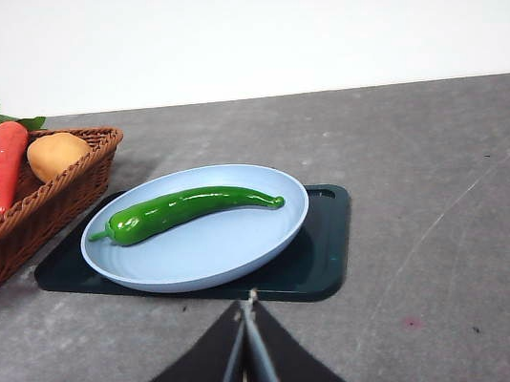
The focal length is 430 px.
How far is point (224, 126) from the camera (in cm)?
65.7
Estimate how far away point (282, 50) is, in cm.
69.7
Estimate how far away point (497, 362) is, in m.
0.24
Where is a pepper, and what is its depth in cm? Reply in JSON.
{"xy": [147, 219], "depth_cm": 38.8}
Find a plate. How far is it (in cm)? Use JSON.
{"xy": [215, 248], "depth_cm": 37.3}
